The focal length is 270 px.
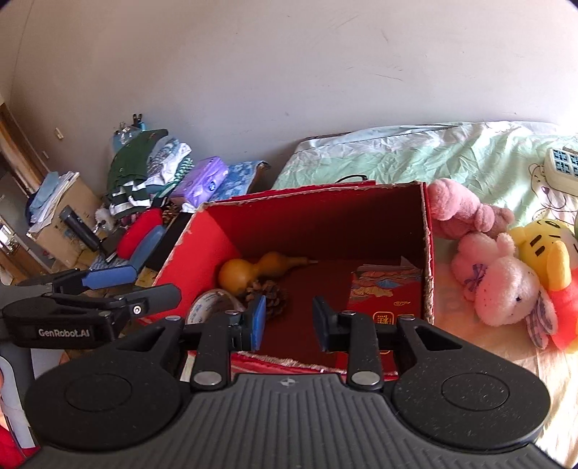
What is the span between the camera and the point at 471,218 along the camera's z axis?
0.248 m

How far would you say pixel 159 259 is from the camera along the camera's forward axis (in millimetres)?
559

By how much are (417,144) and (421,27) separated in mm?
265

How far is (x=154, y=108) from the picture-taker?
80.0cm

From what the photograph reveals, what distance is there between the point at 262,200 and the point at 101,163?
1.387 metres

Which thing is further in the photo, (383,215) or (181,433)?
(383,215)

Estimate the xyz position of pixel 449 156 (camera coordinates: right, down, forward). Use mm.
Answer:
(313, -155, 448)

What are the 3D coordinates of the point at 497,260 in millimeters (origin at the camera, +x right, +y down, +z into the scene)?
(215, 26, 218)

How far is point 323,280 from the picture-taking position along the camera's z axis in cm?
37.4

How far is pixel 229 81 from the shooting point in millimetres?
649

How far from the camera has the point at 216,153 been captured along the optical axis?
34.74 inches

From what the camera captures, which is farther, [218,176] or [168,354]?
[218,176]

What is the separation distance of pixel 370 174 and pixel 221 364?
495mm

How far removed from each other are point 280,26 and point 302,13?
6.5 cm

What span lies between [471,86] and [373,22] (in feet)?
0.836

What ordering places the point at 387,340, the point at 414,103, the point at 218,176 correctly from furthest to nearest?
the point at 218,176 > the point at 414,103 > the point at 387,340

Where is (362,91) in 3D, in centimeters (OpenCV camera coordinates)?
(17.1, -33.8, 55.4)

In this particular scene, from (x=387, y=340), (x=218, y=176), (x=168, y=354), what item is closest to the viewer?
(x=168, y=354)

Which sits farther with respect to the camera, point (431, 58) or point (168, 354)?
point (431, 58)

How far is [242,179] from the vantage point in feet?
2.257

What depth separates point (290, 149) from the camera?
0.765m

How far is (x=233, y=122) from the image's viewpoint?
0.757 m

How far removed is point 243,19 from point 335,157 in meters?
0.419
